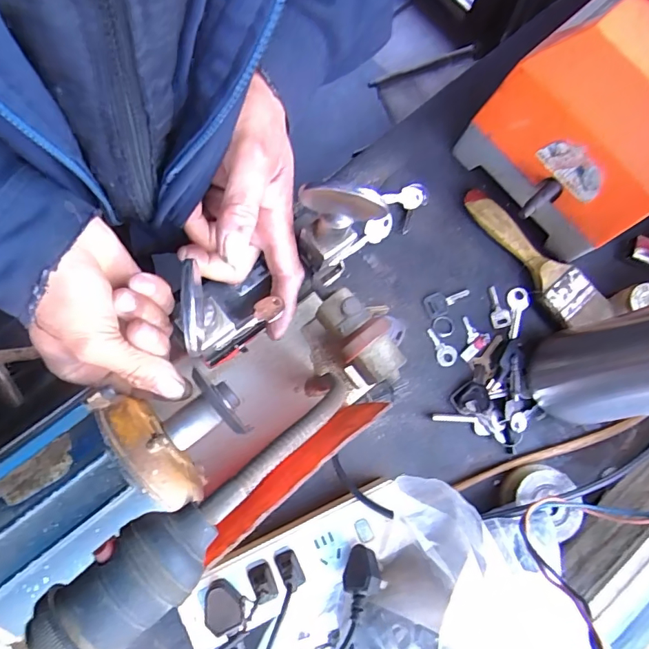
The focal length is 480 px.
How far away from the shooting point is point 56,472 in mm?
245

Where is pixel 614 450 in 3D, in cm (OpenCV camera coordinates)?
(26.1, 11.4, 43.6)

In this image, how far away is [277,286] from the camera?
0.327 m

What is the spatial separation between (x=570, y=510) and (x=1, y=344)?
1194mm

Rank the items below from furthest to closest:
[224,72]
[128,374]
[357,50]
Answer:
1. [357,50]
2. [128,374]
3. [224,72]

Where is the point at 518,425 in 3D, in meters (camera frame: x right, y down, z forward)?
(0.174, 0.091, 0.432)

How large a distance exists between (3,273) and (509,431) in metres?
0.403

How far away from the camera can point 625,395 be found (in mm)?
350

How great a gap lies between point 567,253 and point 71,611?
18.01 inches

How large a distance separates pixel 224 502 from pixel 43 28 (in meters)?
0.193

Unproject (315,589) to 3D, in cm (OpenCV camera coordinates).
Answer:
(-0.8, 20.8, 36.7)

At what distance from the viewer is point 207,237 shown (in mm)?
326

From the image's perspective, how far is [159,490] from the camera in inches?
9.96

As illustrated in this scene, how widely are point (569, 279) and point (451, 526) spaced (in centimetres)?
26.2

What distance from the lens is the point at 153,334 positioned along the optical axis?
0.933ft

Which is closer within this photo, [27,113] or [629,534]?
[27,113]

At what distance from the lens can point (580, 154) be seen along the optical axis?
38.0 cm

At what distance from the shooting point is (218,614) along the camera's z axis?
34.1 centimetres

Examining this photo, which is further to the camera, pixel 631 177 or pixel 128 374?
pixel 631 177

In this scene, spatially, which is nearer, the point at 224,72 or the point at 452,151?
the point at 224,72

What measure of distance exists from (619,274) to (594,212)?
0.106 meters

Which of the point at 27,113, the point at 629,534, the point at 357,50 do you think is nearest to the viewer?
the point at 27,113

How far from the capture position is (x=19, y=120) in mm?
198
